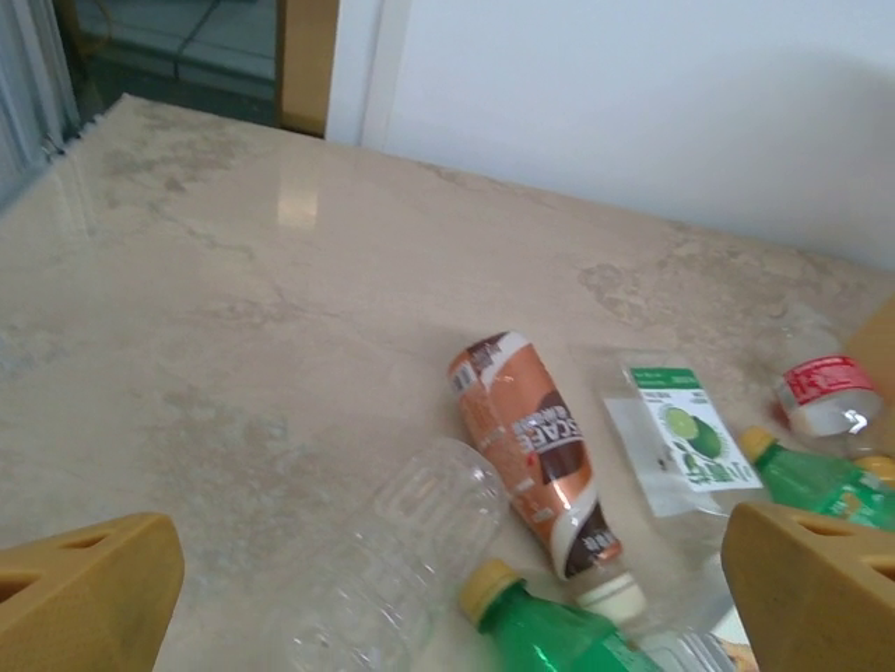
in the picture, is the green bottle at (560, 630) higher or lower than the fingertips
In the picture, the green bottle at (560, 630) appears lower than the fingertips.
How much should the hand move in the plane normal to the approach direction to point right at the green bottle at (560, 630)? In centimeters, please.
The sideways and vertical offset from the gripper's axis to the green bottle at (560, 630) is 4.9 cm to the right and 14.5 cm down.
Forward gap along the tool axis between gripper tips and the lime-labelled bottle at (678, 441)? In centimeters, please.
20.3 cm forward.
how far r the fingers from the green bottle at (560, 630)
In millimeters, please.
That's about 174 mm.
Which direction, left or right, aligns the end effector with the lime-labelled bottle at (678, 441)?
Should be right.
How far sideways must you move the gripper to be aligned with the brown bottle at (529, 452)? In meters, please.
About 0.045 m to the right, I think.
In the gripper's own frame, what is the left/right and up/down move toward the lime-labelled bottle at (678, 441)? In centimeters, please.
Shift 14.4 cm to the right and 13.6 cm down.
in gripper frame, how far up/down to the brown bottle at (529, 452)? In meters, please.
For the arm to point straight at the brown bottle at (529, 452), its up/down shift in gripper coordinates is 0.113 m down.
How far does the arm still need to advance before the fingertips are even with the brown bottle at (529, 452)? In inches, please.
Around 6.5 in forward.
